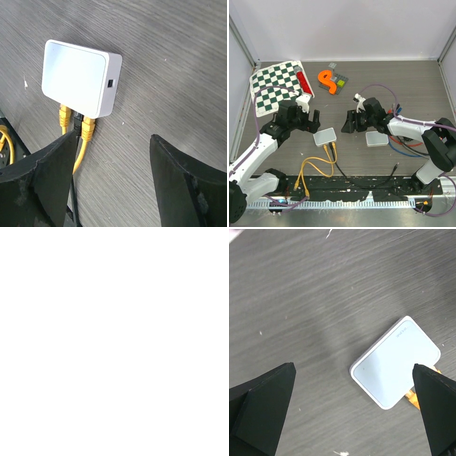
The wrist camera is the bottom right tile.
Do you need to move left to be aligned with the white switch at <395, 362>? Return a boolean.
false
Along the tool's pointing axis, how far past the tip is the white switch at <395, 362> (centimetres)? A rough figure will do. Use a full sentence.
The approach-axis offset between the TCP and the white switch at <395, 362> is 6 cm.
